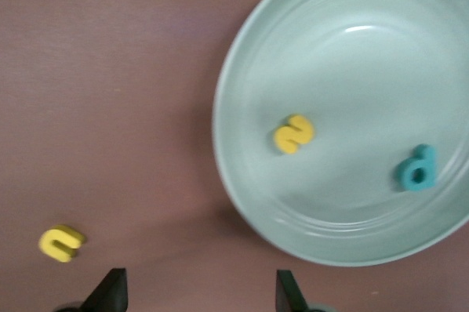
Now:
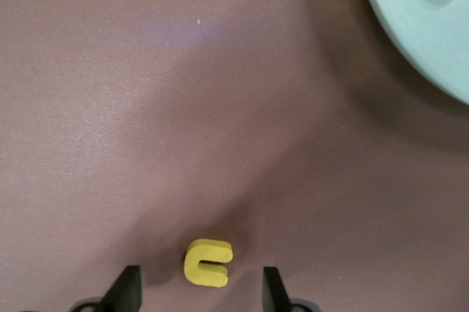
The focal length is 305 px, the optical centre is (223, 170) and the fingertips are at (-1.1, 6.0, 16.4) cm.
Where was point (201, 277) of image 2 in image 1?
[51, 251]
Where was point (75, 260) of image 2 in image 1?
out of view
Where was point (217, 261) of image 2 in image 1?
[67, 245]
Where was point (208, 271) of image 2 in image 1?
[57, 249]
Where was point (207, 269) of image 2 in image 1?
[57, 247]
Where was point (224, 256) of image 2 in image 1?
[73, 244]
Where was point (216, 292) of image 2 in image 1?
[60, 263]
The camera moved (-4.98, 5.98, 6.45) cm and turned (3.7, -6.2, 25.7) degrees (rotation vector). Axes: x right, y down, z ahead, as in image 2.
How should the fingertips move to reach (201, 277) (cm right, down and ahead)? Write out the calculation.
Match in image 1: (51, 251)
Lens distortion: small
With the camera's turn undone = (51, 251) rotated by (-3.7, 6.2, -25.7) degrees = (142, 326)
Disparity in x = 142 − 201 = -59 px
Pixels from centre = 142 − 223 = -81 px
Depth = (focal length × move right − pixels from centre × move ahead) / disparity = (305 × (-4.98) − (-81) × 6.45) / (-59) = (-1518.9 − (-522.45)) / (-59) = -996.45 / (-59) = 16.9 cm
Right of the camera = (x − centre x) × depth / focal length = (201 − 223) × 16.9 / 305 = -1.2 cm
Down from the camera = (y − centre y) × depth / focal length = (277 − 170) × 16.9 / 305 = 5.9 cm
From the fingertips = (right, down, depth) − fingertips = (-1.2, 5.9, 16.9) − (-1.1, 6.0, 16.4) = (-0.1, -0.1, 0.5) cm
Between the fingers? maybe
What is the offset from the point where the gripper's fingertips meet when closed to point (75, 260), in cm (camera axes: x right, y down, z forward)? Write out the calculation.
Match in image 1: out of view, so can't triangulate
Depth by eye ≈ 16.1 cm
Right of the camera = (x − centre x) × depth / focal length = (75 − 223) × 16.1 / 305 = -7.8 cm
Down from the camera = (y − centre y) × depth / focal length = (260 − 170) × 16.1 / 305 = 4.8 cm
From the fingertips = (right, down, depth) − fingertips = (-7.8, 4.8, 16.1) − (-1.1, 6.0, 16.4) = (-6.7, -1.2, -0.3) cm
Between the fingers? no
